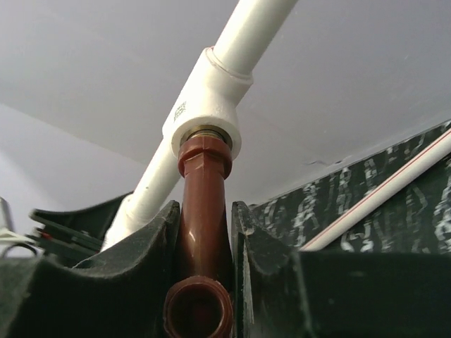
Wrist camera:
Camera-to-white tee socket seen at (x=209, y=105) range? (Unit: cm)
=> 15.5
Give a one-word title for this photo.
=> Plumbing
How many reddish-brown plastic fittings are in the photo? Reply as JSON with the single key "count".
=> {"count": 1}
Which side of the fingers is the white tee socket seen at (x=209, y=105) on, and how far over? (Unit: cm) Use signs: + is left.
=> -0.2
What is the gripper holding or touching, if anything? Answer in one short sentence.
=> The gripper is holding a reddish-brown plastic tap.
